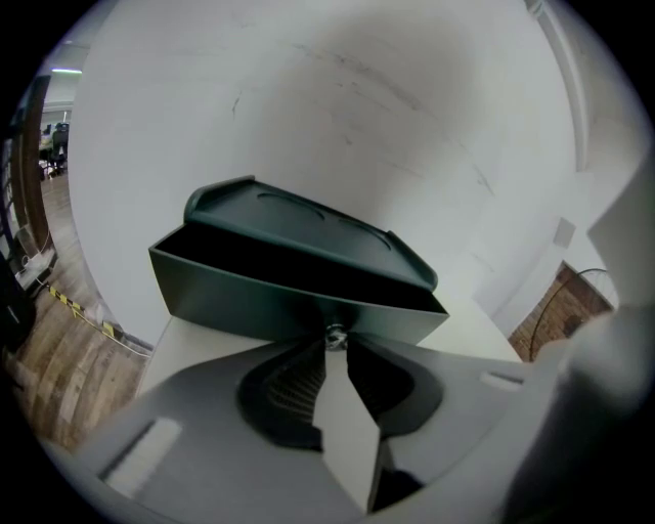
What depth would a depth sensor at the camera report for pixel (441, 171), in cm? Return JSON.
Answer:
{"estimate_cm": 21.8}
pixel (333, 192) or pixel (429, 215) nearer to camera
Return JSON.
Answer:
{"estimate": "pixel (333, 192)"}
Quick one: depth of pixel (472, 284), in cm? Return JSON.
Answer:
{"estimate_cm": 43.7}
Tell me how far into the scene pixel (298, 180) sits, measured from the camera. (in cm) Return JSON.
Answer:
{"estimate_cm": 20.4}
